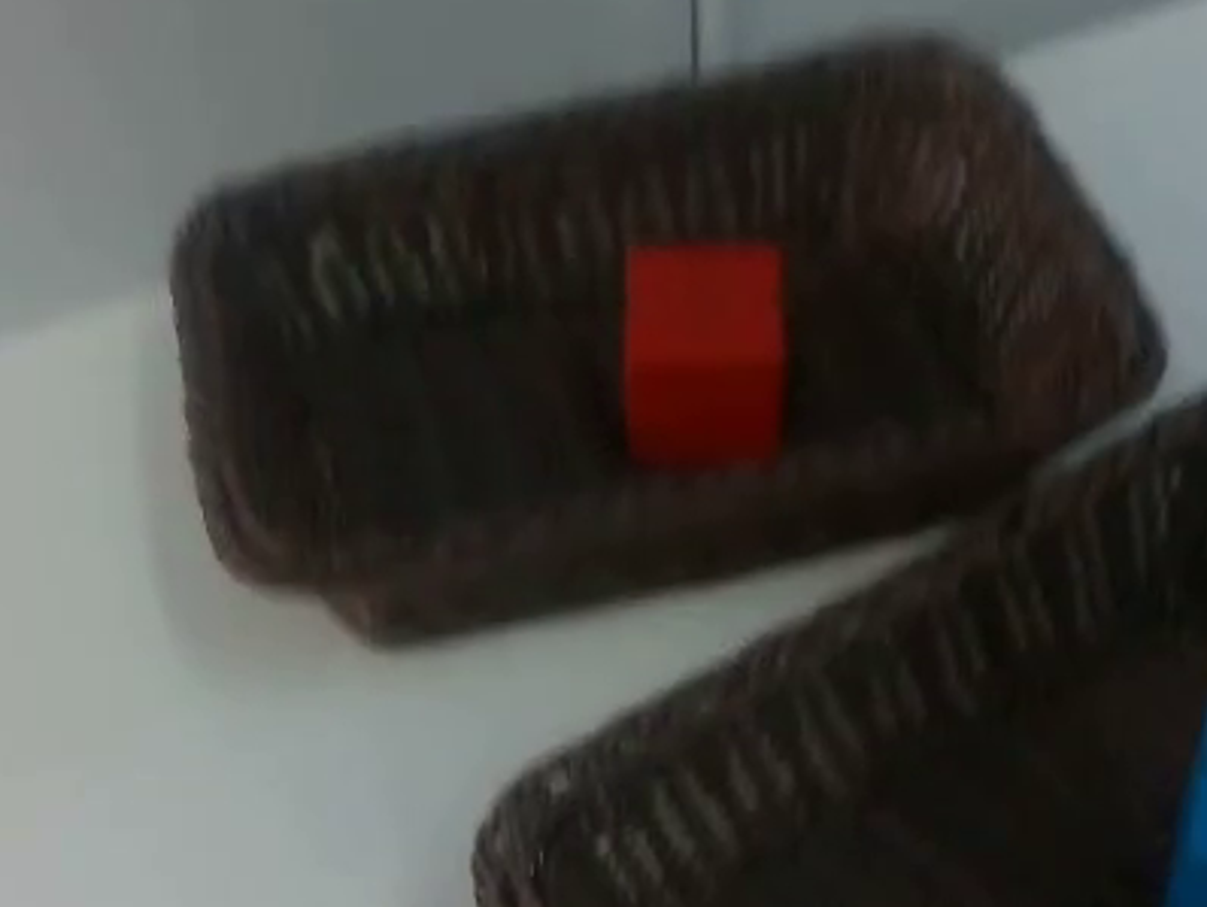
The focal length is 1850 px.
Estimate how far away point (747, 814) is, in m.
0.52
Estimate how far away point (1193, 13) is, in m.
0.76
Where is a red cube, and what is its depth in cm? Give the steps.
Pixel: (705, 304)
Opposite edges: (626, 354), (783, 354)
Apparent size = 783 - 626 = 157 px
Physical size ~ 4.8 cm
Depth = focal length * physical size / apparent size = 1850 * 4.8 / 157 = 56.6 cm
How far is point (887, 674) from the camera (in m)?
0.52
